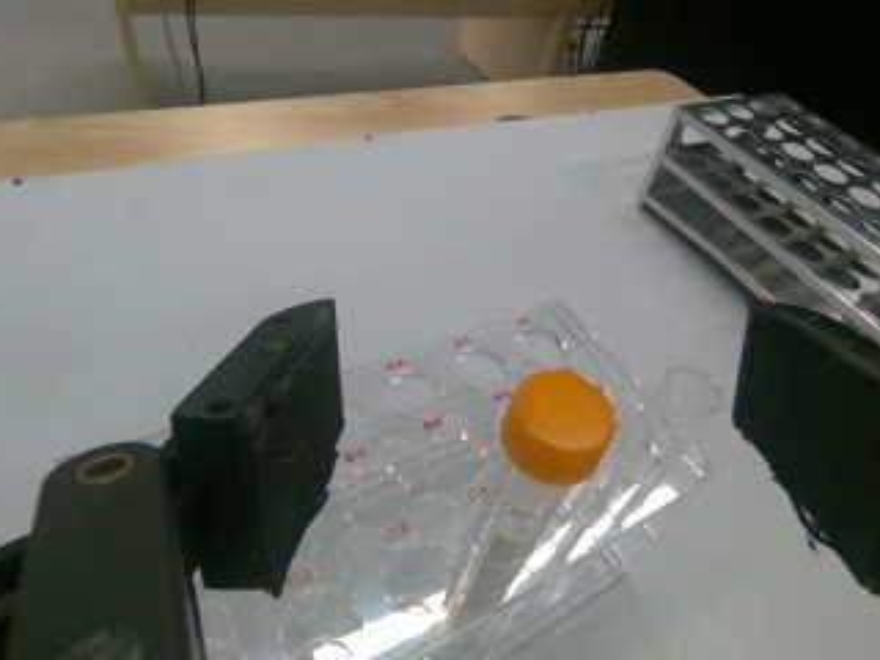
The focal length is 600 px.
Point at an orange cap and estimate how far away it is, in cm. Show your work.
Location: (556, 419)
Edges: (531, 478), (581, 377)
Span in the image = sqrt((581 - 531)^2 + (478 - 377)^2) = 113 px
Physical span ≈ 2.2 cm
Distance = focal length * physical span / span in the image = 600 * 2.2 / 113 = 11.7 cm
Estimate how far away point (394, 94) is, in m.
0.500
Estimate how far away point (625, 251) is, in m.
0.367
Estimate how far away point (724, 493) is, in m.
0.257
